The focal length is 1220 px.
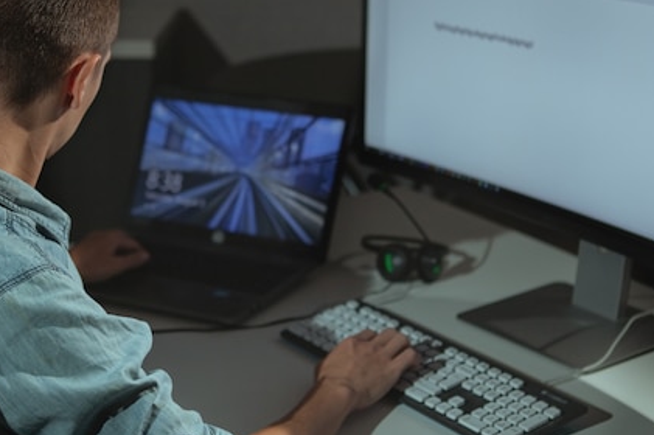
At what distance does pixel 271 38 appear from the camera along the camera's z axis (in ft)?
7.03

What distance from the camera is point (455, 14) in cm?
170

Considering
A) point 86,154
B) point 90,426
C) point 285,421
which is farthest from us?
point 86,154

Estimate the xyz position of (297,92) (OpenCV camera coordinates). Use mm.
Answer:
(-53, -226, 2219)

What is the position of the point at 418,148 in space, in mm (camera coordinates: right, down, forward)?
(136, -103, 1824)

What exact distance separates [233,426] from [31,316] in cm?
40

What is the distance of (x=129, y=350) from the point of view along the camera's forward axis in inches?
43.8

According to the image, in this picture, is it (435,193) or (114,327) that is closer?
(114,327)

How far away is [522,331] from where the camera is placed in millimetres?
1645

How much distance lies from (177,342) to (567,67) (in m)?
0.62

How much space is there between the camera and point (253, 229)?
1838 mm

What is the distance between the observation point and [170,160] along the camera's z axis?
1.86 m

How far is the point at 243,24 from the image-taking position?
2110 millimetres

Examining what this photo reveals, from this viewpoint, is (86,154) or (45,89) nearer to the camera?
(45,89)

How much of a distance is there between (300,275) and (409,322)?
24 centimetres

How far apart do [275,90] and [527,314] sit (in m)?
0.72

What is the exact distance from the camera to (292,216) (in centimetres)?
183

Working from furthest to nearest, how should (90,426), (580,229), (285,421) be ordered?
(580,229) → (285,421) → (90,426)

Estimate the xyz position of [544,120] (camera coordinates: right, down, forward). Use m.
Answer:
(0.29, -0.13, 1.64)

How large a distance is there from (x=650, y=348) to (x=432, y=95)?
1.55 ft

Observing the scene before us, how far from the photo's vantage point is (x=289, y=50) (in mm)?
2169

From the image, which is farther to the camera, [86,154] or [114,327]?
[86,154]

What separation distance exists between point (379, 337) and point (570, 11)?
476 millimetres
